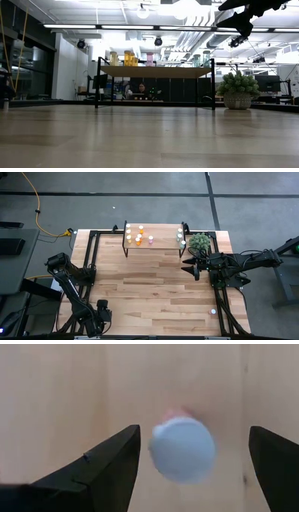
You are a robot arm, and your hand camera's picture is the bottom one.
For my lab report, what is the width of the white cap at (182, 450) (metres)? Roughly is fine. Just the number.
0.03
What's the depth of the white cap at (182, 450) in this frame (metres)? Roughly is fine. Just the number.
0.10
